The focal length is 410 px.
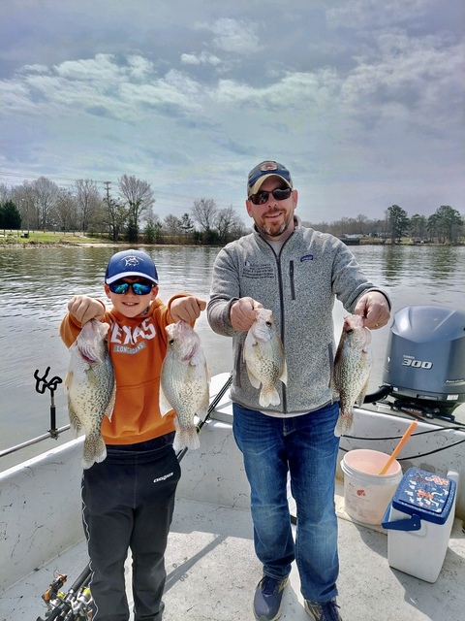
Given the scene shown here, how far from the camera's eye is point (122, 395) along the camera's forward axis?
2.03 metres

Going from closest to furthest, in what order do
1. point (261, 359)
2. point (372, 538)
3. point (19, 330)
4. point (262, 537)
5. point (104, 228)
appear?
point (261, 359) < point (262, 537) < point (372, 538) < point (19, 330) < point (104, 228)

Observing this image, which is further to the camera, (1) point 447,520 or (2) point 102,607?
(1) point 447,520

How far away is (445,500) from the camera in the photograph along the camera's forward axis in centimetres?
255

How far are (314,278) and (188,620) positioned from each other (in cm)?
212

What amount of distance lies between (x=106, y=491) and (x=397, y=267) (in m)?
42.5

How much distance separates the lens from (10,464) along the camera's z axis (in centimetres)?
598

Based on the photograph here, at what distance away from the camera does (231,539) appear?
3.08 m

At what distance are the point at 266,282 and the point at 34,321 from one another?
16.0 m

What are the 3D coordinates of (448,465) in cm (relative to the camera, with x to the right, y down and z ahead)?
(164, 118, 310)

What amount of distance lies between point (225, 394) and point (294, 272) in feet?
5.92

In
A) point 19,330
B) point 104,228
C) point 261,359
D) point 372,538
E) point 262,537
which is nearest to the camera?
point 261,359

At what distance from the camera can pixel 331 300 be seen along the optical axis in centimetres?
221

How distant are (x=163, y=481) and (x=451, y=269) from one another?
42.3 m

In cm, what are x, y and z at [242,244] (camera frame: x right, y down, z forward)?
(6, -37, 228)

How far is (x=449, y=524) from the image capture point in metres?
2.55

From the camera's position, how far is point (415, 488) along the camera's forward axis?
265 centimetres

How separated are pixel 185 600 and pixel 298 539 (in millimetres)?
901

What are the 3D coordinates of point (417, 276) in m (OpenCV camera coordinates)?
(15.26, -2.84, 33.69)

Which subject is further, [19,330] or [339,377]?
[19,330]

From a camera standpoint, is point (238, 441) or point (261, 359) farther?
point (238, 441)

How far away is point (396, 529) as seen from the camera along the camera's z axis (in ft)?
8.37

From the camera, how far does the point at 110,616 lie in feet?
6.61
